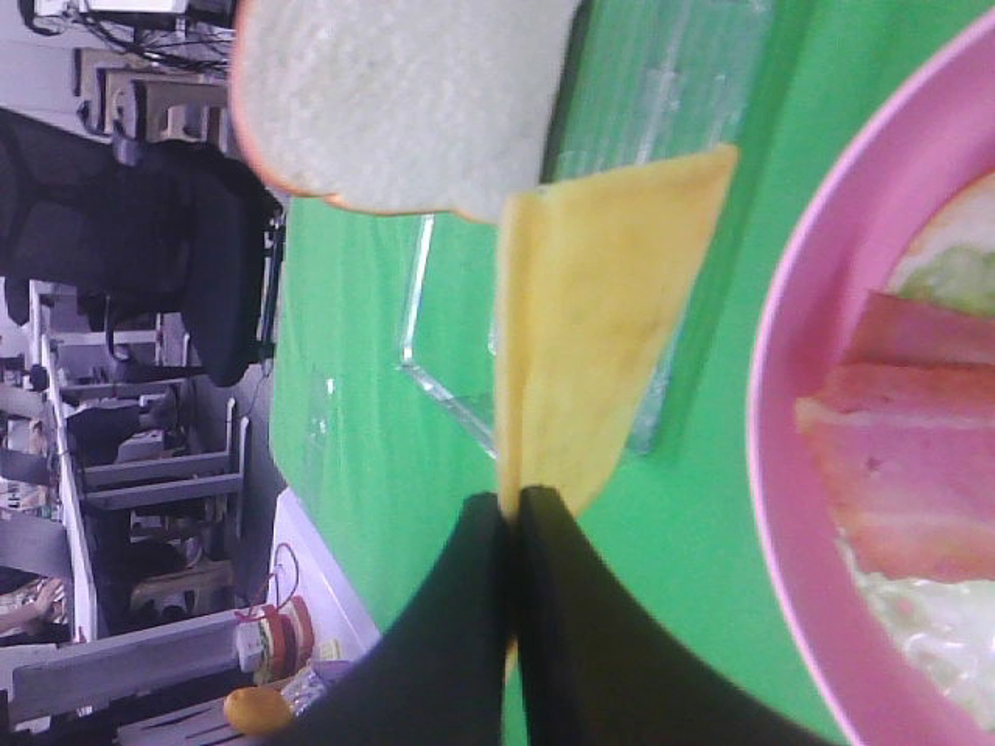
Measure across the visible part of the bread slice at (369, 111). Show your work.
Real size ~ 12.8 cm
Edges: (233, 111), (551, 111)
Size in pixels = 551 - 233 = 318 px
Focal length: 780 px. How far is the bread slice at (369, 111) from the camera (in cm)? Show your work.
Distance from the camera = focal length * real size / size in pixels = 780 * 12.8 / 318 = 31.4 cm
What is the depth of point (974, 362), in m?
0.170
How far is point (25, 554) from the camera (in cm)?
242.6
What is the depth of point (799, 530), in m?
0.207
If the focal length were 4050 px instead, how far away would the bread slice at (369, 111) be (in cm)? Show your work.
Distance from the camera = focal length * real size / size in pixels = 4050 * 12.8 / 318 = 163.0 cm
